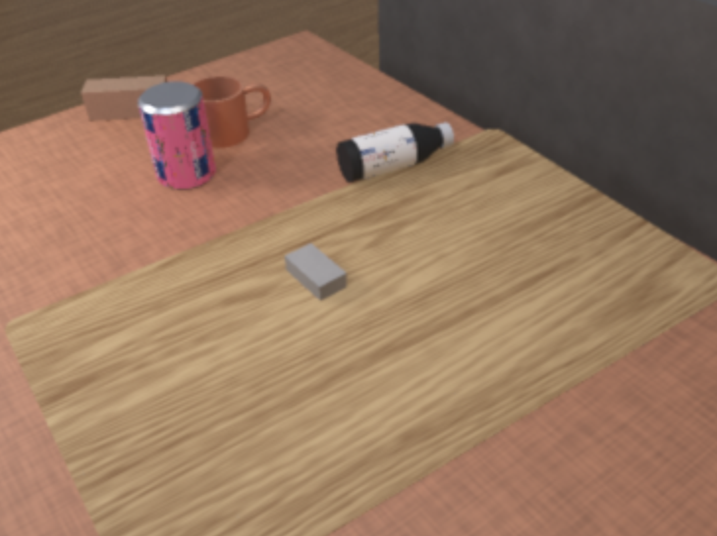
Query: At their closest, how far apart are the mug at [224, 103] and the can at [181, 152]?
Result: 0.030 m
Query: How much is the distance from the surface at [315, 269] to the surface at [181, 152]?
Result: 0.243 m
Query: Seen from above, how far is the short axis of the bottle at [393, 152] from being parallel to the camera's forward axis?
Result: 24°
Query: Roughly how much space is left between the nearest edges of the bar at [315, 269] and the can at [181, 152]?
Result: 0.198 m
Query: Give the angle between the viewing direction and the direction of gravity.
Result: 50°
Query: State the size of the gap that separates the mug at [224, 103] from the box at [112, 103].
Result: 0.060 m
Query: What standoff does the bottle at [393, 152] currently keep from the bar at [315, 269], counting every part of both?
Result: 0.133 m
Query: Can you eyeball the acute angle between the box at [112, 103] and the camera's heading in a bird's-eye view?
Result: 88°
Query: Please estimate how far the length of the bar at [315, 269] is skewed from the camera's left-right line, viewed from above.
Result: 52°
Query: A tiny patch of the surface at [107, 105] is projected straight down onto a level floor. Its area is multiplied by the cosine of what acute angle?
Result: 90°
